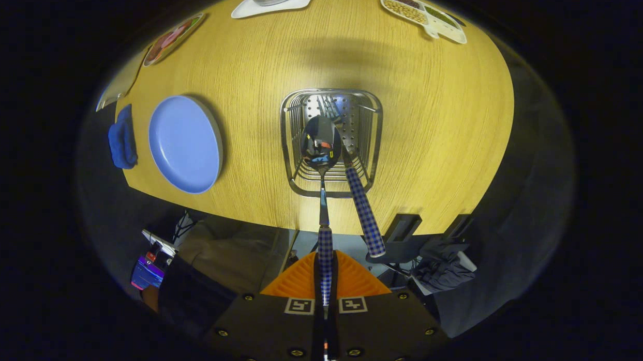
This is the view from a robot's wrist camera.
<question>What's the distance to the fork at (x=363, y=210) from the camera position? No need to be exact.</question>
<answer>13 centimetres</answer>
<question>Depth to the spoon at (x=321, y=143), please. No need to be exact.</question>
<answer>14 centimetres</answer>
<question>what is distance of the wooden table at (x=437, y=128) to the camera
No need to be exact.</question>
<answer>20 centimetres</answer>
<question>Nearer to camera: pixel (x=335, y=108), or pixel (x=197, y=271)?</question>
<answer>pixel (x=335, y=108)</answer>
<question>Please tell me the depth of pixel (x=438, y=107) as seen from the camera. No need to be exact.</question>
<answer>18 centimetres</answer>
<question>How far do you reckon the fork at (x=363, y=210) is from the spoon at (x=321, y=143)? No need to be exact.</question>
<answer>7 centimetres</answer>
